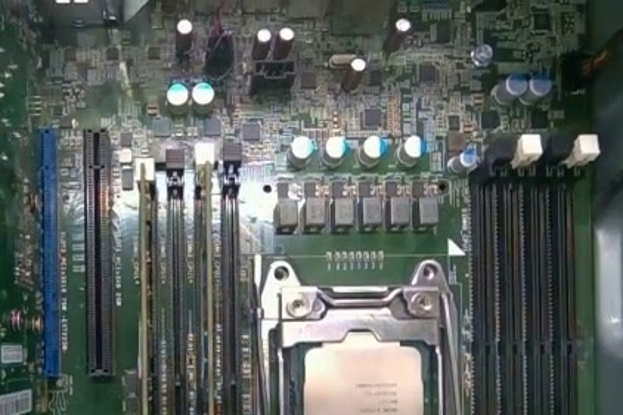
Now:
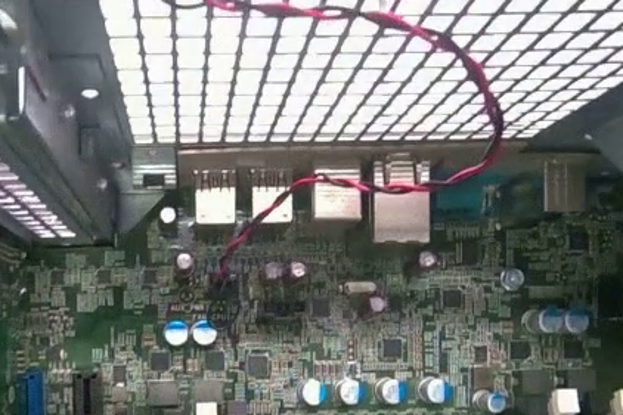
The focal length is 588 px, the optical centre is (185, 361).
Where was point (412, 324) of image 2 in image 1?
[391, 96]
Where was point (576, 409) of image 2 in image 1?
[539, 151]
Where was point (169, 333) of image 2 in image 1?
[171, 93]
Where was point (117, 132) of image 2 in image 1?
out of view
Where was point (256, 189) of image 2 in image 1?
out of view
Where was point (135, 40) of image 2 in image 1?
out of view
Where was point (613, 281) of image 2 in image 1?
[574, 56]
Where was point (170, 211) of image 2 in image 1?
out of view
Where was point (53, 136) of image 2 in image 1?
out of view
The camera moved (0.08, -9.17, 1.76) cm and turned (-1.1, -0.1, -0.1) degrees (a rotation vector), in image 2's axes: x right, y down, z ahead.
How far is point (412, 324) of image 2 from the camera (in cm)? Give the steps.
Same point in image 1: (391, 96)
Lens distortion: small
Without the rotation = (391, 96) rotated by (1.1, 0.1, 0.1) degrees = (394, 82)
Parallax in y = 82 - 324 = -242 px
Pixels from centre = 82 - 361 = -279 px
Depth = (focal length * move down - pixels from centre * move ahead) / parallax = (588 * (-9.17) - (-279) * 1.76) / (-242) = (-5391.96 - (-491.04)) / (-242) = -4900.92 / (-242) = 20.3 cm
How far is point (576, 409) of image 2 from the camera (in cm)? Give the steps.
Same point in image 1: (539, 151)
Lens distortion: too large to triangulate
Depth by eye ≈ 18.1 cm
